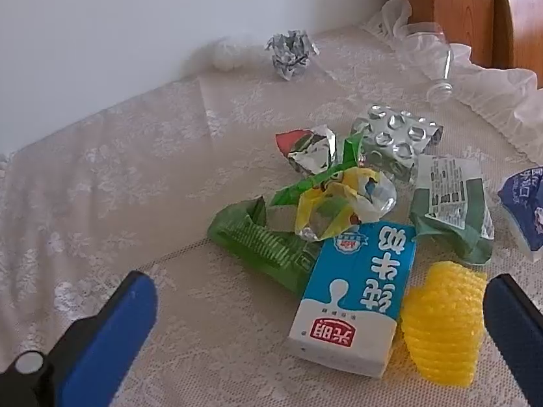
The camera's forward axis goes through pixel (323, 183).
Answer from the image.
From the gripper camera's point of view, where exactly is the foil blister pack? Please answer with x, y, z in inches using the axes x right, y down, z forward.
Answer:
(2.7, -1.3, 14.2)
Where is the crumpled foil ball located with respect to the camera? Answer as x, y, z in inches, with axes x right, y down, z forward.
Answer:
(-1.4, -5.7, 19.0)
